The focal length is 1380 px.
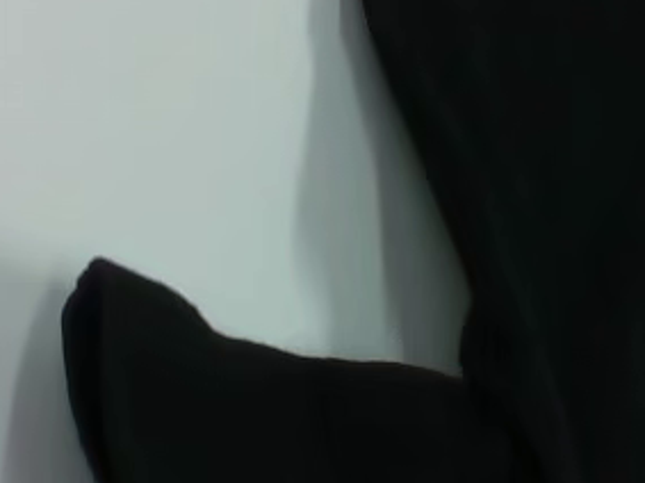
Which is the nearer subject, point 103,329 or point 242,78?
point 103,329

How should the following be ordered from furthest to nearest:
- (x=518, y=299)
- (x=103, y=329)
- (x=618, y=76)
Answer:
(x=618, y=76) > (x=518, y=299) > (x=103, y=329)

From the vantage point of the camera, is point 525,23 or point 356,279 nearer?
point 356,279

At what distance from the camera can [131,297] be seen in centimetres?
23.0

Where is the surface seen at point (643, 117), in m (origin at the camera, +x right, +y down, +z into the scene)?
(0.075, -0.029, 0.330)

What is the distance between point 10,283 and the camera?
8.99 inches

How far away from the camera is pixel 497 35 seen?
1.036ft

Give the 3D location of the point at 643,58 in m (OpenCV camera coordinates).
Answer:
(0.077, -0.044, 0.341)

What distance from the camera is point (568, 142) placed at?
1.023 feet

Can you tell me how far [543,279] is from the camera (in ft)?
0.940

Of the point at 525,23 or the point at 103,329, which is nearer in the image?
the point at 103,329

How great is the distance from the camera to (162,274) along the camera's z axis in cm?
24.4

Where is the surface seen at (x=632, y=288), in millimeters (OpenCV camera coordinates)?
(65, 10, 296)

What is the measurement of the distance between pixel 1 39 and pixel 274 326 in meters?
0.072

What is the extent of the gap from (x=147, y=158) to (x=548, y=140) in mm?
97

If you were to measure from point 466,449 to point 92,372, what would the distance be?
7.0 centimetres

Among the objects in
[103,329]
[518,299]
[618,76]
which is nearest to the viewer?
[103,329]

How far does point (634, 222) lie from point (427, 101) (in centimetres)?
5.5

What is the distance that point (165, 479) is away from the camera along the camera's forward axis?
0.216m

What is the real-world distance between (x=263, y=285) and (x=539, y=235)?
68mm

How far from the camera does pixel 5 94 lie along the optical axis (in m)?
0.247

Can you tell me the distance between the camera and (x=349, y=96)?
29.0 centimetres

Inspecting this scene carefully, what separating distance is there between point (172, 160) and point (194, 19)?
0.036m
